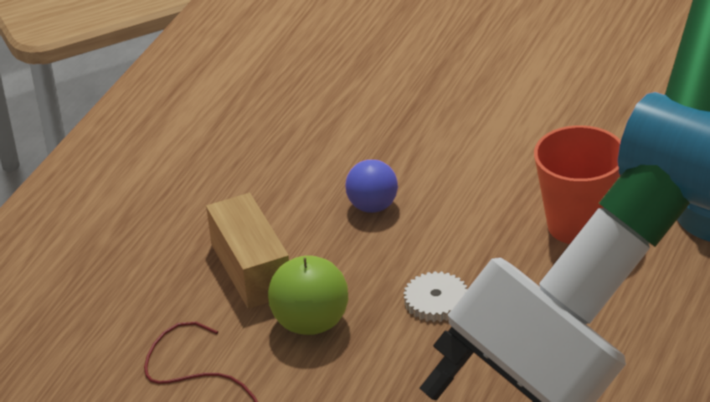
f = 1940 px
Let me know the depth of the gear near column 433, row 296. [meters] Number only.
1.74
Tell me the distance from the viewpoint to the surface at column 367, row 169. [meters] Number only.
1.81
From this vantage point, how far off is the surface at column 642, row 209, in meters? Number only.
1.42
